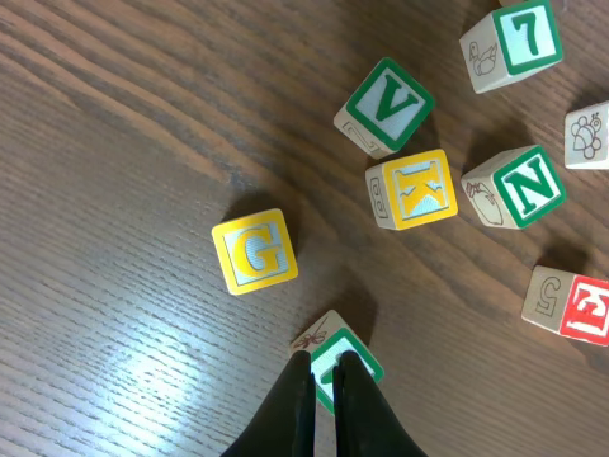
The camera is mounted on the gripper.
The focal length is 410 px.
point (569, 309) z distance from camera: 7 inches
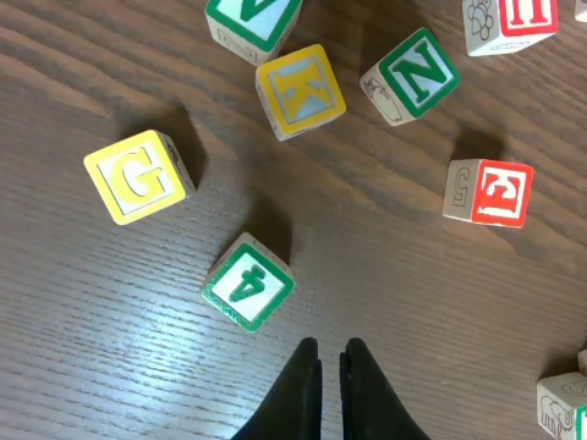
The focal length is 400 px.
point (258, 372) z distance from camera: 8 inches
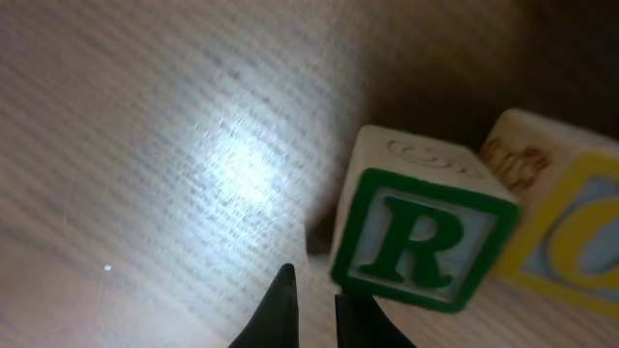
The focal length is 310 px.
the yellow-framed cube @ (571, 241) z distance from camera: 2 inches
